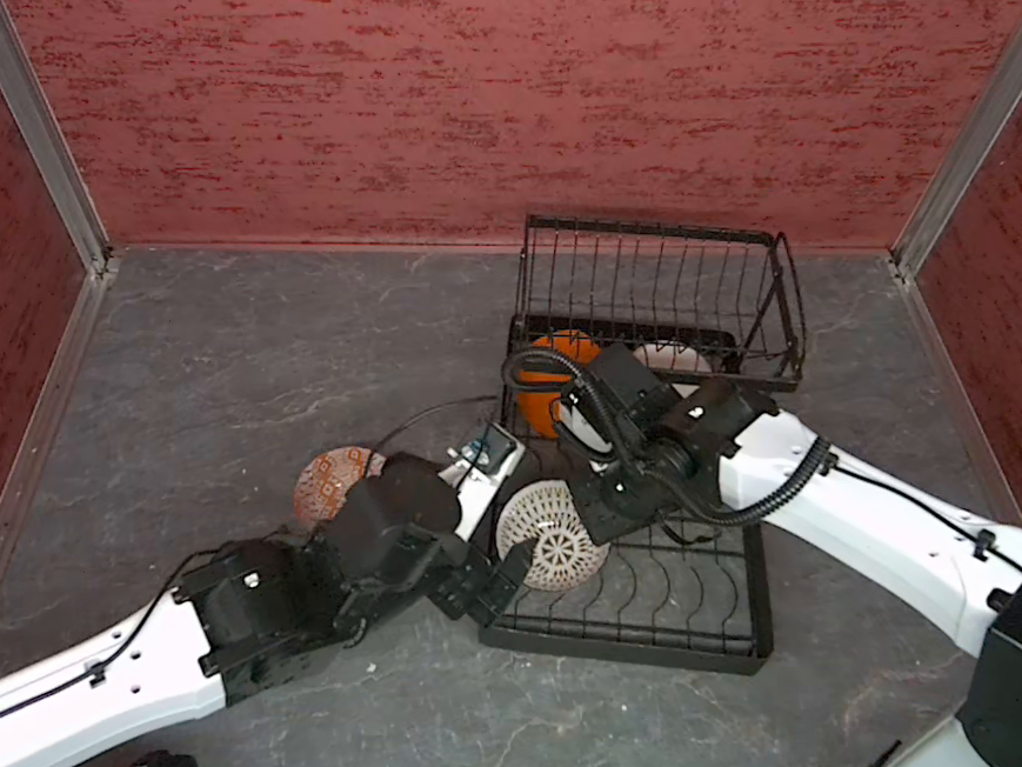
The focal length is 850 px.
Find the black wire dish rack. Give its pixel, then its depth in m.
(690, 588), 0.906 m
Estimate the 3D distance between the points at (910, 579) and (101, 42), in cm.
99.9
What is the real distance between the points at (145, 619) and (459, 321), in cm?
72.4
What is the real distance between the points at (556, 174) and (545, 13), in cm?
24.0
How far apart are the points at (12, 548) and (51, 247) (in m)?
0.416
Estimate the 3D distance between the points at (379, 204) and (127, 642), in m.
0.813
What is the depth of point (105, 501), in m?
0.984
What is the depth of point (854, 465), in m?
0.538
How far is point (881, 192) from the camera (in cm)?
120.5
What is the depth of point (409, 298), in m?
1.189
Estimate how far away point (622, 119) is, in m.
1.095
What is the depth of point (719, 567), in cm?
91.0
